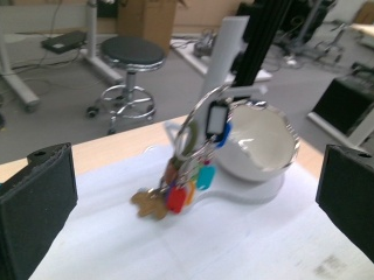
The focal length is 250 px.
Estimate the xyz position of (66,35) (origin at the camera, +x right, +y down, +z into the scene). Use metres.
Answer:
(-1.025, -0.887, 2.063)

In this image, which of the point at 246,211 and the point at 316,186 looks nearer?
the point at 246,211

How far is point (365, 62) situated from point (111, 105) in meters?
3.754

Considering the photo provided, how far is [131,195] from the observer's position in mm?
362

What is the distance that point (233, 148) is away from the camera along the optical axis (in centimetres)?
37.2

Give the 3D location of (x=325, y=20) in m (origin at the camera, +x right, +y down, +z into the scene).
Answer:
(1.999, -1.737, 3.776)

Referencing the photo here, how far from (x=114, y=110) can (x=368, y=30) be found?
1.627 metres

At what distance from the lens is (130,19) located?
2.165m

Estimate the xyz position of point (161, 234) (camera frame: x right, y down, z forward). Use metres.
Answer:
(-0.033, 0.123, 0.330)

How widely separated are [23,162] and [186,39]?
2613 millimetres

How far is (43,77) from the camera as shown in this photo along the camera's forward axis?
1625 millimetres

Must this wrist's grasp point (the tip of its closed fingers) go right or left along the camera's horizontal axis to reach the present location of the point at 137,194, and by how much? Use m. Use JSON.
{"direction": "left", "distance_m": 0.075}

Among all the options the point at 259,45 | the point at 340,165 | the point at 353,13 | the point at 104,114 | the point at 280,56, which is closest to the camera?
the point at 340,165

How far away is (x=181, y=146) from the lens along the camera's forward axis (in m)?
0.290

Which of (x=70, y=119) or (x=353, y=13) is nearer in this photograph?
(x=70, y=119)

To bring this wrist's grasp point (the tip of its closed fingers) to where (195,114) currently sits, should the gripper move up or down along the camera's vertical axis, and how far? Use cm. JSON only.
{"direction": "up", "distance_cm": 3.3}

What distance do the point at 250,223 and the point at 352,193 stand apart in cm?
32.1

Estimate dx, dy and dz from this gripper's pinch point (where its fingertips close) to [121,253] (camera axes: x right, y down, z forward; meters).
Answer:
(-0.080, 0.130, 0.184)

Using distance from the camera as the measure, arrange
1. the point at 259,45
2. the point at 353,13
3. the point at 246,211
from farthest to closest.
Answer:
the point at 353,13
the point at 259,45
the point at 246,211

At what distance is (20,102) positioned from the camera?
4.524ft

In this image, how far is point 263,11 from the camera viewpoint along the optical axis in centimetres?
119.5

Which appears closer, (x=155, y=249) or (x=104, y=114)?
(x=155, y=249)

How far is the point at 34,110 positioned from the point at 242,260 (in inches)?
56.18

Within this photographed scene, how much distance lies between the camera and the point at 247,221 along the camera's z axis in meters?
0.382

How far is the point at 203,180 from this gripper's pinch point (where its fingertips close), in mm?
237

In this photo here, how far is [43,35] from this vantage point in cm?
206.6

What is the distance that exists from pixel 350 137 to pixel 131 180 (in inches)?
76.67
